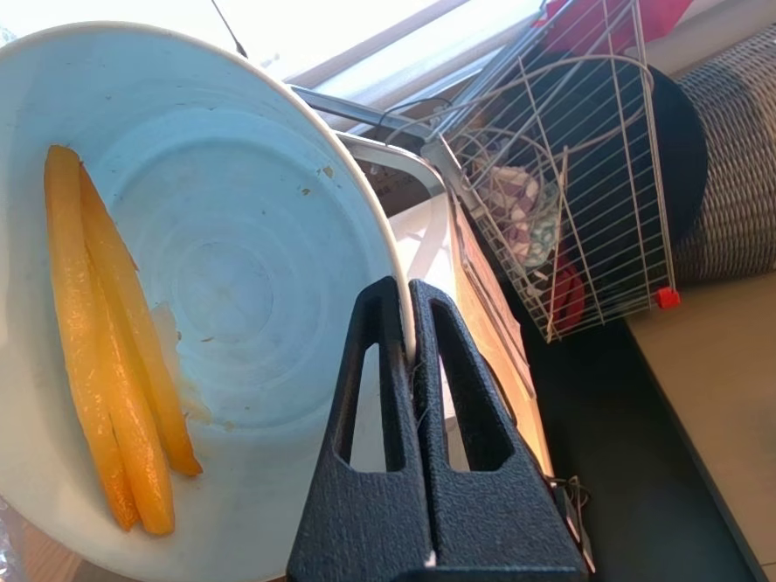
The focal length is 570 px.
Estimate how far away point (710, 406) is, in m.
0.862
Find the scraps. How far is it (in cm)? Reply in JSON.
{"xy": [113, 349], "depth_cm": 14.9}
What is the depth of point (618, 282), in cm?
96.9
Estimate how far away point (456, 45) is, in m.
1.202
